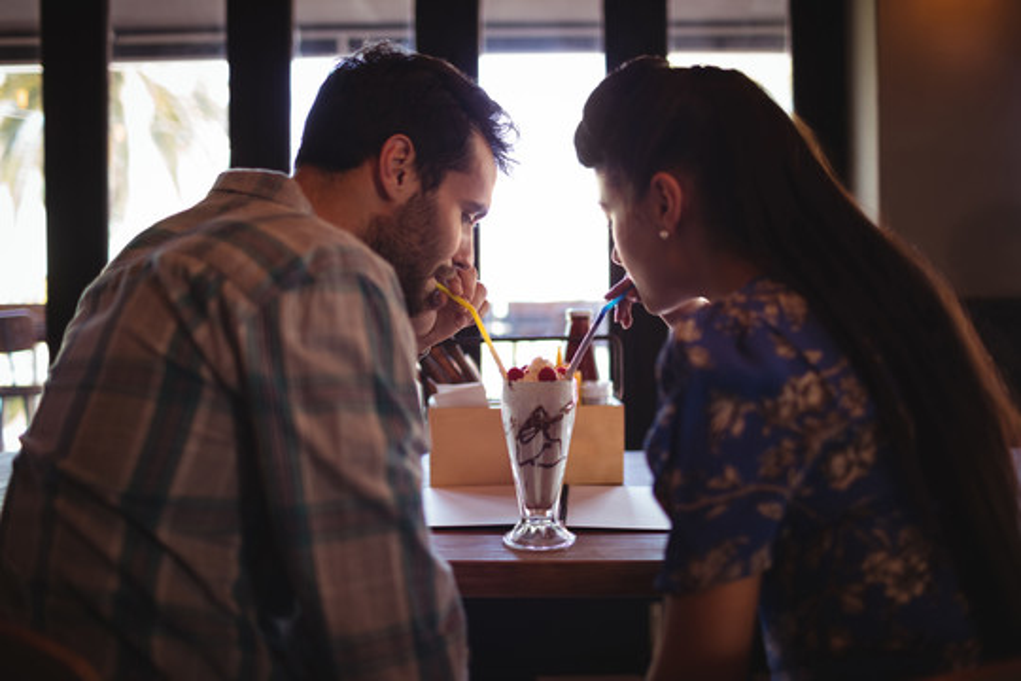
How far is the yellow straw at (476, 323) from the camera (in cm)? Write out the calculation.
Opposite edges: (436, 281), (506, 376)
Physical size ~ 18.8 cm
Size in pixels = sqrt((506 - 436)**2 + (376 - 281)**2) = 118 px
Focal length ~ 780 px
Distance = focal length * physical size / size in pixels = 780 * 18.8 / 118 = 124.3 cm
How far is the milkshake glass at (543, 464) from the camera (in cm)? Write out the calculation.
Opposite edges: (538, 380), (538, 551)
Physical size ~ 22.7 cm
Size in pixels = 551 - 380 = 171 px
Distance = focal length * physical size / size in pixels = 780 * 22.7 / 171 = 103.5 cm
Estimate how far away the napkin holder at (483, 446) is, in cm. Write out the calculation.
Opposite edges: (430, 447), (624, 445)
Physical size ~ 34.4 cm
Size in pixels = sqrt((624 - 430)**2 + (447 - 445)**2) = 194 px
Distance = focal length * physical size / size in pixels = 780 * 34.4 / 194 = 138.3 cm
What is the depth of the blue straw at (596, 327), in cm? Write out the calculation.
Opposite edges: (624, 291), (566, 377)
Physical size ~ 15.8 cm
Size in pixels = sqrt((624 - 566)**2 + (377 - 291)**2) = 104 px
Distance = focal length * physical size / size in pixels = 780 * 15.8 / 104 = 118.5 cm
